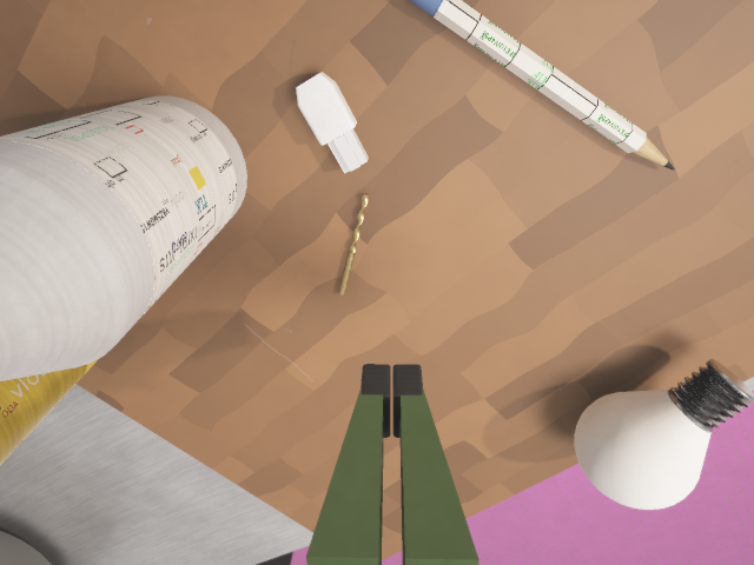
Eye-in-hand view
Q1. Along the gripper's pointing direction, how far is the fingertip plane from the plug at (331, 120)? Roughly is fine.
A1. 6 centimeters

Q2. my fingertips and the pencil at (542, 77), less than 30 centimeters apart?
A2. Yes

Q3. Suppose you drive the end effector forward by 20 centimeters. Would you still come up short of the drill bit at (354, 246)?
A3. No

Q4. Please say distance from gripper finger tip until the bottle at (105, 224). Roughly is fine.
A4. 11 centimeters

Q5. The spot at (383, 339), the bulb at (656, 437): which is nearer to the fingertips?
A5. The spot at (383, 339)

